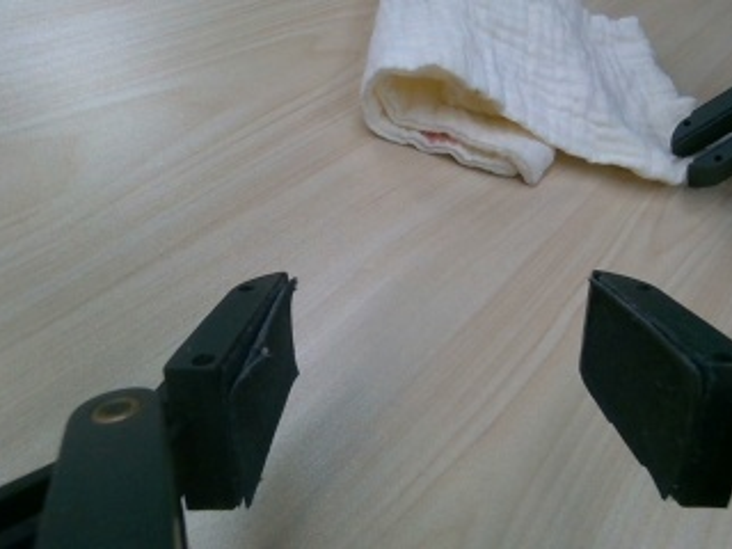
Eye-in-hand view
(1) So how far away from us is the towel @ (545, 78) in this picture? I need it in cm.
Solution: 22.3 cm
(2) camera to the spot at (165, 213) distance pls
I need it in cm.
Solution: 17.6 cm
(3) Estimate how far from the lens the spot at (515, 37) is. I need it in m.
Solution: 0.227 m
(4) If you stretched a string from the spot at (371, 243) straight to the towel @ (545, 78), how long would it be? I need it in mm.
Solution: 118 mm
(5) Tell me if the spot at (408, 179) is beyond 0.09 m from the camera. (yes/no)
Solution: yes
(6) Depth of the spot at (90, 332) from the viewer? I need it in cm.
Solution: 14.9 cm
